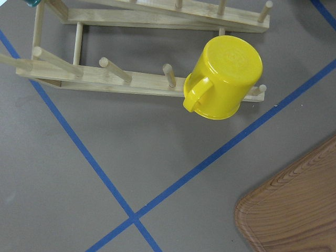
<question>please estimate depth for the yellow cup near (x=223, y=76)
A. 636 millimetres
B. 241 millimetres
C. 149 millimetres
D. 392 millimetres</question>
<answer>B.</answer>
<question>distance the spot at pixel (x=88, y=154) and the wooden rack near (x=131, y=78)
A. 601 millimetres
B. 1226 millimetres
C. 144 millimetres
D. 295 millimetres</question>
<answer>C.</answer>
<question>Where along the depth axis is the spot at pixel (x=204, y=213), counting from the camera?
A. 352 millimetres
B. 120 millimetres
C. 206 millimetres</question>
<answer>A.</answer>
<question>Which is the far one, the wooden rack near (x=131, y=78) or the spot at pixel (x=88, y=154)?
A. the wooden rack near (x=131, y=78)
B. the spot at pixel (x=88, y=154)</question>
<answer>B.</answer>
